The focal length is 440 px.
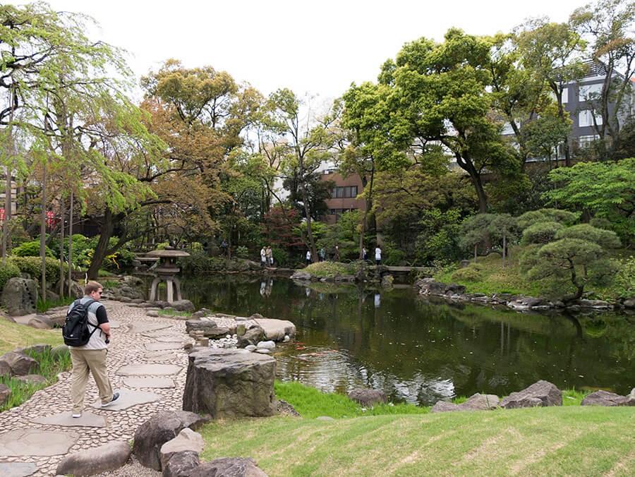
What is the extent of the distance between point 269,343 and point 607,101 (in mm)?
20822

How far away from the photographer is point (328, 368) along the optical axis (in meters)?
7.86

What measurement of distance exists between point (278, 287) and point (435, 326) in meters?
10.1

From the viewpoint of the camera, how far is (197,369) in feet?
13.8

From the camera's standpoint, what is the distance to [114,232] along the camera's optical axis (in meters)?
27.4

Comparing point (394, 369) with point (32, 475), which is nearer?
point (32, 475)

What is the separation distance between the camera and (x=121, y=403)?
15.4 ft

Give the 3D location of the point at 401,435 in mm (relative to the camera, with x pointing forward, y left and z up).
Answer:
(3188, -615, -1434)

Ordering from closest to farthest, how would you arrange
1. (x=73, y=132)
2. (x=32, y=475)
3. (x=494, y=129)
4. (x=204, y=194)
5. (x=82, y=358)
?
(x=32, y=475) < (x=82, y=358) < (x=73, y=132) < (x=204, y=194) < (x=494, y=129)

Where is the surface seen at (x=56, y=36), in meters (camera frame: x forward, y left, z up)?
(7.19, 4.29, 3.33)

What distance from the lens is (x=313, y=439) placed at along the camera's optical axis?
11.2 feet

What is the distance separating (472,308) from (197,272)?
55.0 ft

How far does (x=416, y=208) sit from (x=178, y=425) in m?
24.3

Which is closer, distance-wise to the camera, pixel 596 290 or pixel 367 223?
pixel 596 290

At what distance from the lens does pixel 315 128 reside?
26.5 meters

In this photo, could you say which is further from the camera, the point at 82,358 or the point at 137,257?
the point at 137,257

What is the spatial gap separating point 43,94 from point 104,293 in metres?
8.37

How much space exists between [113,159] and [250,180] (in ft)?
50.2

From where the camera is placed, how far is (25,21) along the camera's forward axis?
7.37m

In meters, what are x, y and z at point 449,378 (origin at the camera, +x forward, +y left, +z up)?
(7.47, -2.26, -2.40)

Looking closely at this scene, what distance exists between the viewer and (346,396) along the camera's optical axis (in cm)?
616

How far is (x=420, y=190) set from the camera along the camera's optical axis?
2616cm

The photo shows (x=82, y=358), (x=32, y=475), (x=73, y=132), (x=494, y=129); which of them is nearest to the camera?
(x=32, y=475)
